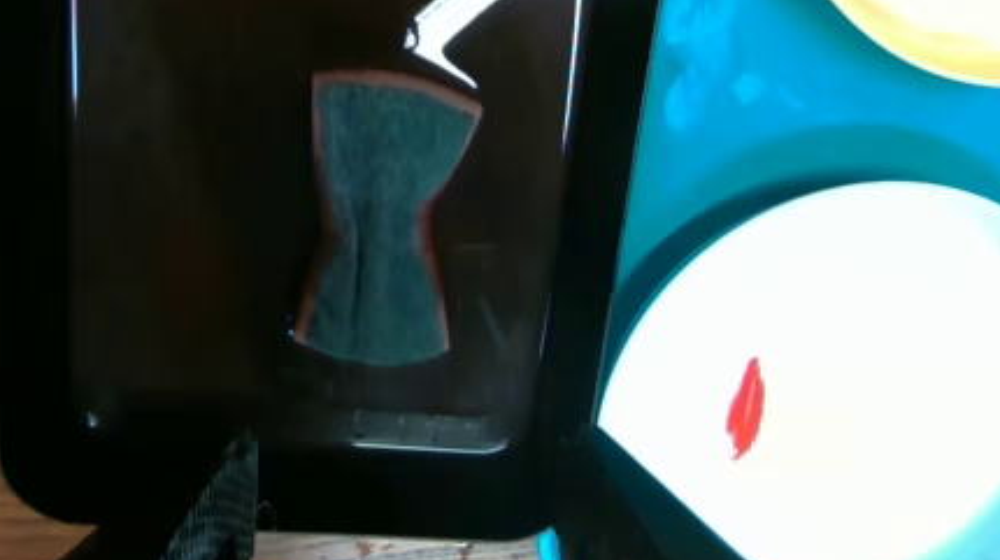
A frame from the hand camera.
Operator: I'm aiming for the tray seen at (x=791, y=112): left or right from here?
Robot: right
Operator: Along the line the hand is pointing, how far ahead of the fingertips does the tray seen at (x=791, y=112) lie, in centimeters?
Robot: 18 cm in the pointing direction.
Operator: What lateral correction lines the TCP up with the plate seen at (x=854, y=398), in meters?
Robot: It comes to 0.17 m right.
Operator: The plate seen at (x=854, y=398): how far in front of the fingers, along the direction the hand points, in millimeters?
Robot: Around 152 mm forward.
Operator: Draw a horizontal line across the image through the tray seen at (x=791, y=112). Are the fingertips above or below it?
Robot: In the image, the fingertips are below the tray seen at (x=791, y=112).
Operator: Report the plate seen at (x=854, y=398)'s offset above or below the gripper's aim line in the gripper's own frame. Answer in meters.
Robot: It's 0.12 m down.
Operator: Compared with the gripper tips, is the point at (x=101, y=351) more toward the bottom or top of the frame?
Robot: The point at (x=101, y=351) is nearer the top of the frame than the gripper tips.
